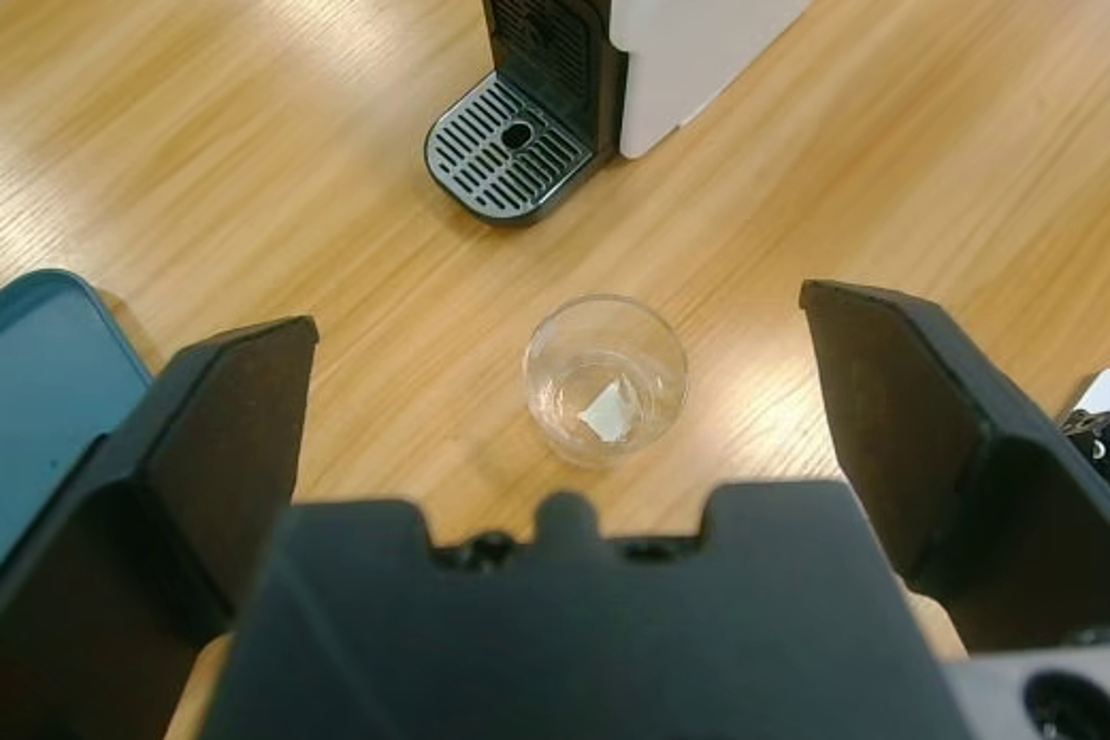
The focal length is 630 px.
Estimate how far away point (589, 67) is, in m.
0.31
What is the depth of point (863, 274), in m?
0.37
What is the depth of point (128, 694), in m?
0.07
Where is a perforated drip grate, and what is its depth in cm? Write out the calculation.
Location: (499, 152)
Opposite edges: (461, 202), (542, 109)
Size in the image = sqrt((542 - 461)**2 + (202 - 109)**2) = 123 px
Physical size ~ 7.5 cm
Distance from the camera = focal length * physical size / size in the image = 630 * 7.5 / 123 = 38.4 cm
